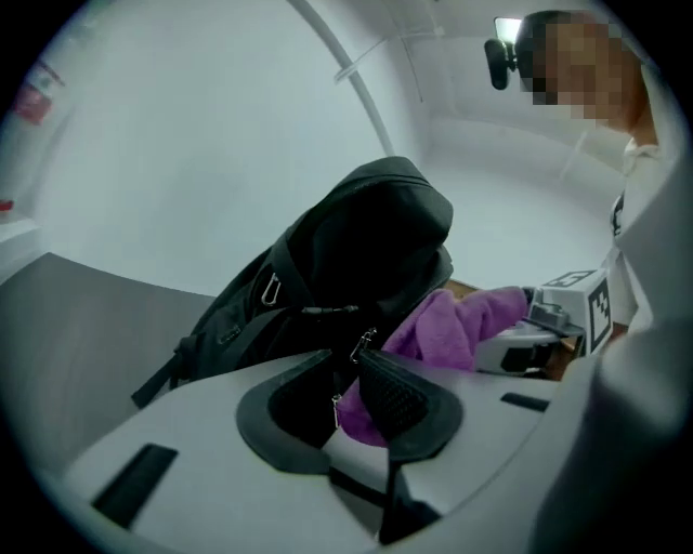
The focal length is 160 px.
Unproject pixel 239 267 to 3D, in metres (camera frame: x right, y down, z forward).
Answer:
(-0.446, -0.017, 0.617)

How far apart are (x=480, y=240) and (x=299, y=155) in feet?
5.442

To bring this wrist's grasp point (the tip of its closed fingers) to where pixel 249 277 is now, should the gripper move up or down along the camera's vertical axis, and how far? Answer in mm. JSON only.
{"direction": "up", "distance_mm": 45}

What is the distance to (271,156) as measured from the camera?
549 millimetres

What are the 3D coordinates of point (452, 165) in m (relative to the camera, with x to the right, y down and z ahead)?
(1.291, -1.306, 1.582)

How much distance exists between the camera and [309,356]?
0.092m

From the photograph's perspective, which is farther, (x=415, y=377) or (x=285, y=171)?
(x=285, y=171)

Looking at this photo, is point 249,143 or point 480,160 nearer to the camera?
point 249,143

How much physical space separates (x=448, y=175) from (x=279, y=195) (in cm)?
193.0

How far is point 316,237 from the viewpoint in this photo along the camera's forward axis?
0.141m

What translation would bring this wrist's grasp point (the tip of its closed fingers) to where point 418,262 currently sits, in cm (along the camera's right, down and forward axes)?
(6.2, -6.3, 4.0)

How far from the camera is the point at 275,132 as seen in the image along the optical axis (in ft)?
1.688

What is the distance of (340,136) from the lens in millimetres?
769

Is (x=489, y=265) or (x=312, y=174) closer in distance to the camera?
(x=312, y=174)

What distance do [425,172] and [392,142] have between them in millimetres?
898

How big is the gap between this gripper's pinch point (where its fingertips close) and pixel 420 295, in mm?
80

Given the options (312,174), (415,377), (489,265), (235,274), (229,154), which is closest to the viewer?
(415,377)

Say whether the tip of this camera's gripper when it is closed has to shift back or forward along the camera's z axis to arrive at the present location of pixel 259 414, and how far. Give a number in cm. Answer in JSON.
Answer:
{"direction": "back", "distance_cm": 6.7}

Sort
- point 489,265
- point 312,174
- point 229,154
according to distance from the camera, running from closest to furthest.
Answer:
point 229,154
point 312,174
point 489,265

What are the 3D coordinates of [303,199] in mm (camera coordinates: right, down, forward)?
(-209, -357, 757)

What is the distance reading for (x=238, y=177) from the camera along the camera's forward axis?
1.604 ft

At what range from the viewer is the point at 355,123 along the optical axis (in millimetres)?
809

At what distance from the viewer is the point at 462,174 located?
1496 millimetres

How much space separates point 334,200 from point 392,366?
130 mm

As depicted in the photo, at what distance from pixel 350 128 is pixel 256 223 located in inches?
31.13

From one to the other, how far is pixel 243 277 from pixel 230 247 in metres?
0.457

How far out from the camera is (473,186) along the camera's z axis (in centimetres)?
141.4
